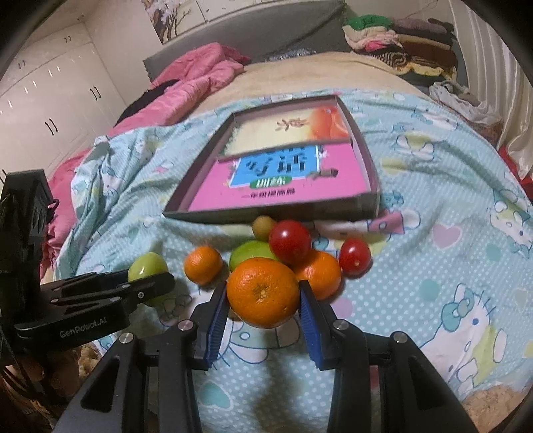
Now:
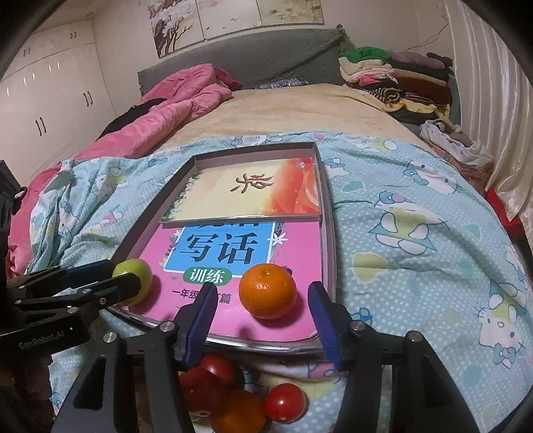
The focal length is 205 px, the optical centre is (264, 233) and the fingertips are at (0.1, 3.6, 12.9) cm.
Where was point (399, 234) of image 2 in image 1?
[412, 149]
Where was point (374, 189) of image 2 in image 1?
[389, 124]
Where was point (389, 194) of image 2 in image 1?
[401, 125]
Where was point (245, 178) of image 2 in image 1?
[284, 121]
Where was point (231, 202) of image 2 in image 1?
[278, 137]
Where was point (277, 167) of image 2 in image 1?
[308, 113]
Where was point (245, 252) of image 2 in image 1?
[299, 165]
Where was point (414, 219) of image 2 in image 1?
[422, 139]
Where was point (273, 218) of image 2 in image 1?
[315, 143]
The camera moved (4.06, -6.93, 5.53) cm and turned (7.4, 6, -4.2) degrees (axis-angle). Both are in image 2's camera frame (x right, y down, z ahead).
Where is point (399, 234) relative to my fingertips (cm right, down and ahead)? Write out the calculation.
Match in image 1: (412, 149)
Lens distortion: too large to triangulate
Estimated depth ≈ 17.3 cm
Right of the camera ≈ 13.6 cm
Down from the camera ≈ 0.1 cm
From the fingertips = (right, down, depth) - fingertips = (13.6, 0.1, 17.3) - (0.1, 3.6, 12.9) = (13.5, -3.5, 4.4) cm
Is that point where the fingertips would close? no
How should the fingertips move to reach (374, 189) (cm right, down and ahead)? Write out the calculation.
Match in image 1: (389, 124)
Lens distortion: too large to triangulate
Estimated depth ≈ 22.8 cm
Right of the camera ≈ 14.0 cm
Down from the camera ≈ -5.6 cm
From the fingertips = (right, down, depth) - fingertips = (14.0, -5.6, 22.8) - (0.1, 3.6, 12.9) = (13.9, -9.2, 9.9) cm
Is that point where the fingertips would close? no
